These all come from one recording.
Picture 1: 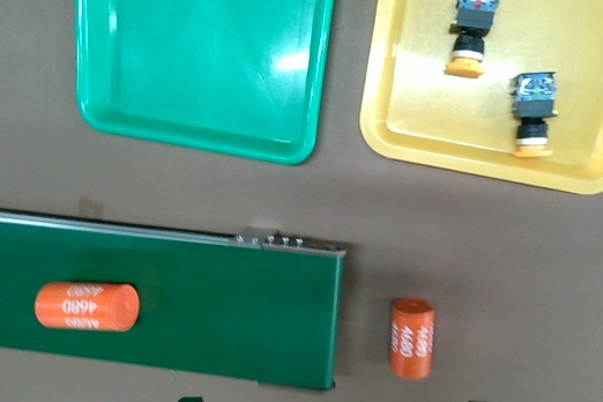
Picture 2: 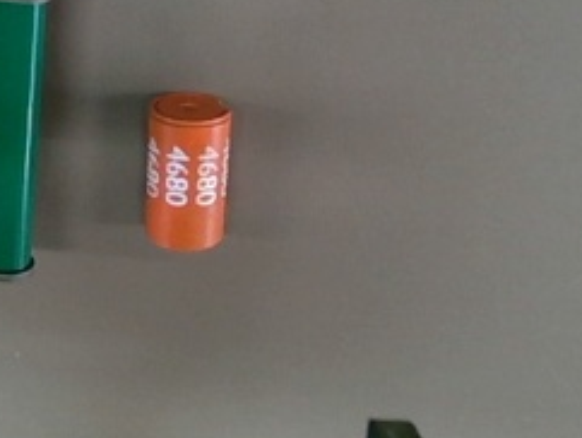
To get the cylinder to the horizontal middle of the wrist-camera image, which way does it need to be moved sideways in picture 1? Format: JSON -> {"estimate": "right"}
